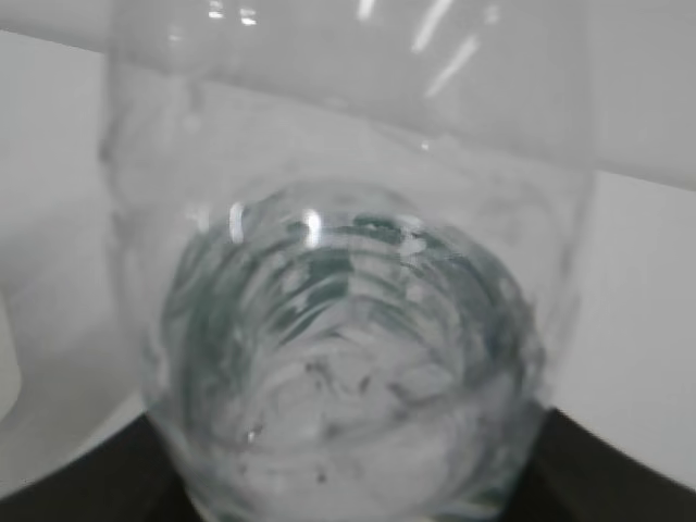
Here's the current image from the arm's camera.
Does pixel [41, 152] fall at a range of less than 66cm from the camera?

Yes

Depth-wise, how much farther is pixel [604, 261] than pixel [162, 446]? (in cm) Just the number.

29.2

Which object has the greater depth, pixel [626, 160] or pixel [624, 424]?

pixel [626, 160]

Need depth of pixel [74, 281] from the camera. (in cm) Just the number.

33.2

Can you tell how far pixel [56, 236] is from the camera? (in cm) Just the number.

36.9

